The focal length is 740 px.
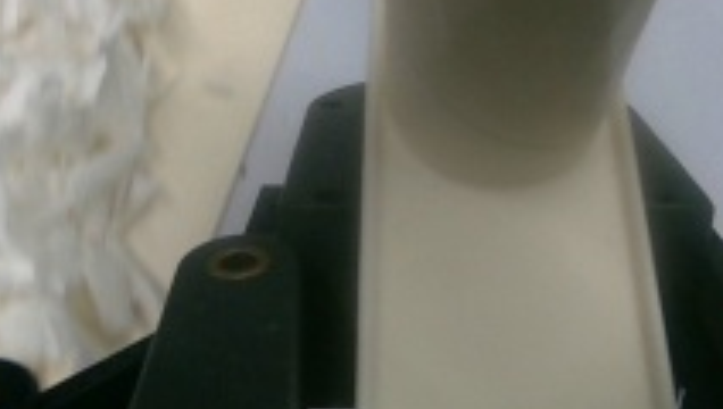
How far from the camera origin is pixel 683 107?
0.221m

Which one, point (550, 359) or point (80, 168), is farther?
point (80, 168)

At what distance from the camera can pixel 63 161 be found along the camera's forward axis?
19.4cm

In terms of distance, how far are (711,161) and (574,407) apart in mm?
169

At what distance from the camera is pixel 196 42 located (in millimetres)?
217

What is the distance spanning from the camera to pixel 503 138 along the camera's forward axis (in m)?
0.080

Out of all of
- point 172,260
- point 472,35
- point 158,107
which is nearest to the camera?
point 472,35

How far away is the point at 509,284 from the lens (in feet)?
0.247

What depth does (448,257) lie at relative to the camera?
0.077 meters

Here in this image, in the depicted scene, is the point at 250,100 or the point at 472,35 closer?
the point at 472,35

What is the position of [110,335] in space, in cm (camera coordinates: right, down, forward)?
(-5.7, 2.9, 17.6)

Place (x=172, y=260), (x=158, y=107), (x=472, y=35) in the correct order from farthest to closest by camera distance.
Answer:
(x=158, y=107), (x=172, y=260), (x=472, y=35)

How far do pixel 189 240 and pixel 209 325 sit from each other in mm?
125

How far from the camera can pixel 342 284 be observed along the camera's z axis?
80 mm

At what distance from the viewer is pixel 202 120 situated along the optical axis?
205mm

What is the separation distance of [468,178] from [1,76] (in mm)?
162

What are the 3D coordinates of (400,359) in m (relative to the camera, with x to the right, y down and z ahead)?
(0.004, 0.015, 0.072)

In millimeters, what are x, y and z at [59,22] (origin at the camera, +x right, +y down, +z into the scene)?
(-84, -51, 208)

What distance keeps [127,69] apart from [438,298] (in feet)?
0.522

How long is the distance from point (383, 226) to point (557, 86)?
0.023 metres

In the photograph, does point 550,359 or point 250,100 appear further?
point 250,100

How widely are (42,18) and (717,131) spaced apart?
20.0 centimetres

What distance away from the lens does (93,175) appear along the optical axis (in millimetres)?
193
